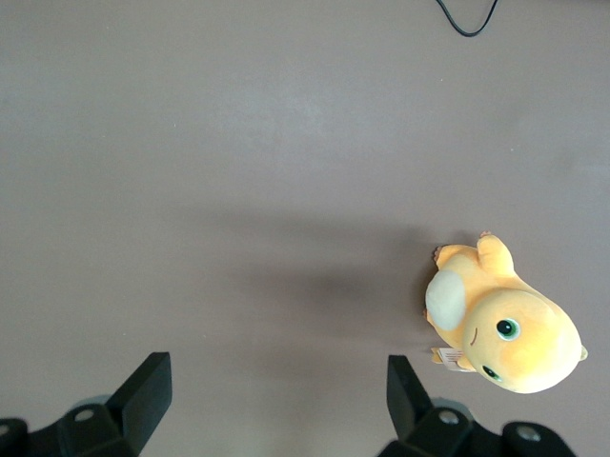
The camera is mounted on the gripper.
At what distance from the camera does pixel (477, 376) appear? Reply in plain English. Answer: The camera sees pixel (477, 376) at a depth of 66.3 centimetres.
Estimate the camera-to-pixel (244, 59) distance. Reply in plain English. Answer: The camera is separated from pixel (244, 59) by 54.6 centimetres.
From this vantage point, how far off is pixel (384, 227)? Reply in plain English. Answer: Pixel (384, 227) has a depth from the camera of 59.6 centimetres.
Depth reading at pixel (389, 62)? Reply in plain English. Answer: Pixel (389, 62) has a depth from the camera of 55.0 centimetres.
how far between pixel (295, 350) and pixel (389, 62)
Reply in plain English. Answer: As the crow flies, pixel (295, 350) to pixel (389, 62) is 47.6 centimetres.
